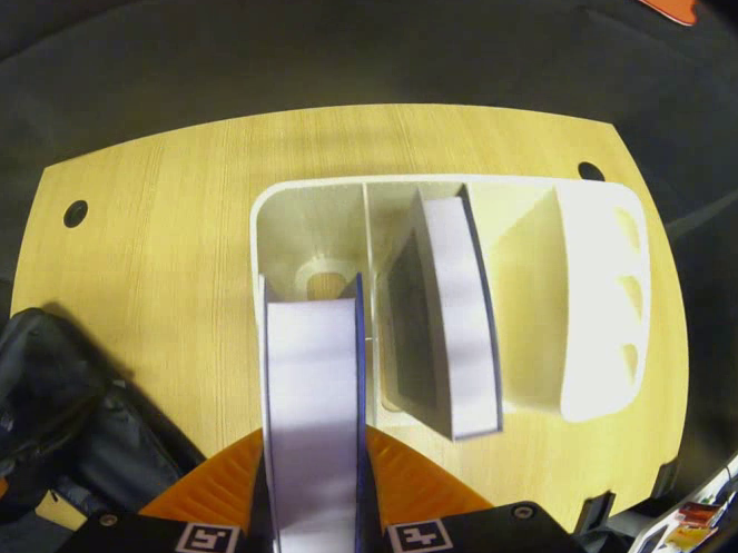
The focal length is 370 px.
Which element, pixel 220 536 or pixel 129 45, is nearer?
pixel 220 536

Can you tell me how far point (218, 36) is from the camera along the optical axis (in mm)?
276

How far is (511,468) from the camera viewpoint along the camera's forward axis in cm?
36.8

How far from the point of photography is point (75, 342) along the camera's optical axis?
34.1cm

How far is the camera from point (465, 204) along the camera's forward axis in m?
0.21

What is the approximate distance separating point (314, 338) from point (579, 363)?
0.25 m

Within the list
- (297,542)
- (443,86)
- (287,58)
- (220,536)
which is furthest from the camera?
(443,86)

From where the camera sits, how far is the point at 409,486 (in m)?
0.09

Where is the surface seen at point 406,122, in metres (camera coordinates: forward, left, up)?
(0.502, -0.067, 0.265)

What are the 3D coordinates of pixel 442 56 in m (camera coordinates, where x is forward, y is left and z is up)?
(0.357, -0.105, 0.305)

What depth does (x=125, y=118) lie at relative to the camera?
1.273ft

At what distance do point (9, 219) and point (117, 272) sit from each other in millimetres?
440

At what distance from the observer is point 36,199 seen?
43.7 centimetres

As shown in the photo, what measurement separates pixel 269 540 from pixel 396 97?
0.55m

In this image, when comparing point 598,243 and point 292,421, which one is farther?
point 598,243

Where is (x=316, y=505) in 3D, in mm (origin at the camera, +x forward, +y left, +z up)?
(105, 15, -95)

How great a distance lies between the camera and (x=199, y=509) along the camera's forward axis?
71 mm

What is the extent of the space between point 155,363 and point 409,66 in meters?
0.54

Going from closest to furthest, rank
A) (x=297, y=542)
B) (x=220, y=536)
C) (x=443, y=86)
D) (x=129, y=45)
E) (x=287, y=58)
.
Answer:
1. (x=220, y=536)
2. (x=297, y=542)
3. (x=129, y=45)
4. (x=287, y=58)
5. (x=443, y=86)

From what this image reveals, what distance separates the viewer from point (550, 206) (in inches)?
11.43

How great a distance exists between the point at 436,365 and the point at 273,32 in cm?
39.0

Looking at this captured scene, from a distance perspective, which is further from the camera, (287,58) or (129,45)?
(287,58)

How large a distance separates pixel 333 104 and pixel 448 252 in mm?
393
